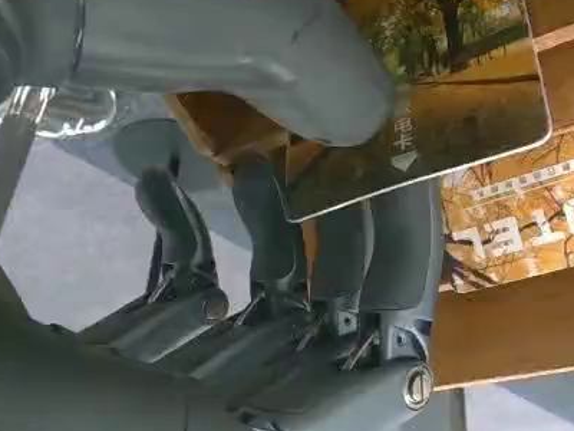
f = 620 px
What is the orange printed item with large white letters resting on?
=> It is resting on a brown wooden surface.
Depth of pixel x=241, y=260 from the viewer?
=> ~192 cm
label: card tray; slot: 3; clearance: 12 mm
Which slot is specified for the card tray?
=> Slot 3
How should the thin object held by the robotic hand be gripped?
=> Gently, without bending it.
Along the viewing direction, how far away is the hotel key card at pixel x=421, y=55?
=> ~12 cm
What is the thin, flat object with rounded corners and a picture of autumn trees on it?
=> It is a plastic card, which resembles a hotel key card.
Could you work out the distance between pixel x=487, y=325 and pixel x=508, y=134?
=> ~8 cm
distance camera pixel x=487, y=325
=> ~17 cm
